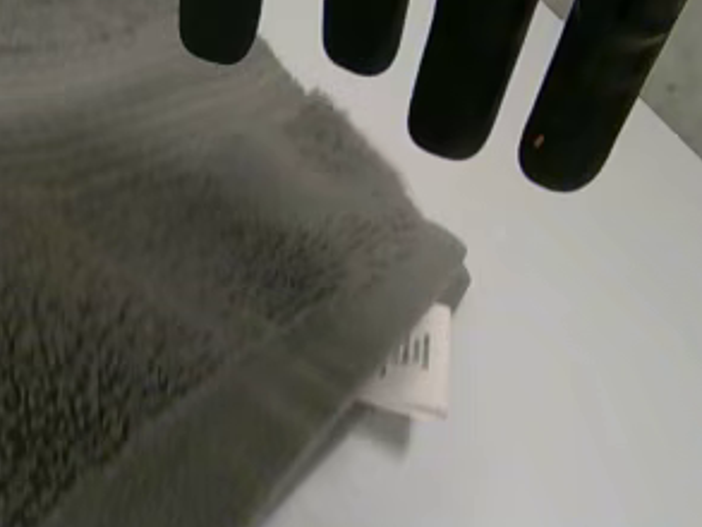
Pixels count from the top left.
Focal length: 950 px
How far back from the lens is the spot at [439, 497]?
Approximately 255 millimeters.

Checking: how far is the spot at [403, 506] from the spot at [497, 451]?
About 51 millimeters, straight-line.

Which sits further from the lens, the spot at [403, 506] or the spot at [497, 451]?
The spot at [497, 451], it's more distant.

